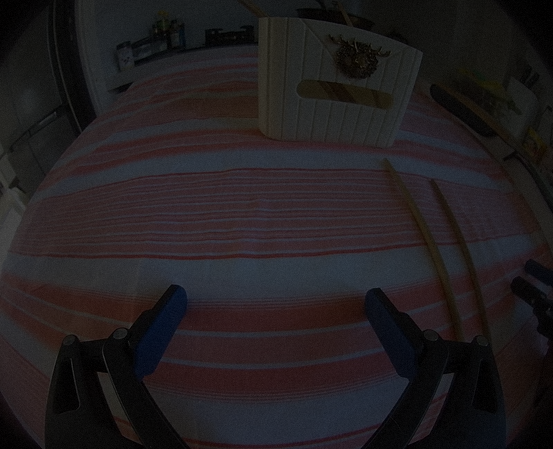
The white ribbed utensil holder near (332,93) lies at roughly 0.16 meters from the camera.
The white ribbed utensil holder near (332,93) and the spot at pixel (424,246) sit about 0.15 meters from each other.
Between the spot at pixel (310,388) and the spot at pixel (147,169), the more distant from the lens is the spot at pixel (147,169).
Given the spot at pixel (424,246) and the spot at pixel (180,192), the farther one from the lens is the spot at pixel (180,192).
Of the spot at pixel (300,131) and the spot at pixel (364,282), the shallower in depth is the spot at pixel (364,282).
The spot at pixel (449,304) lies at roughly 0.10 meters from the camera.
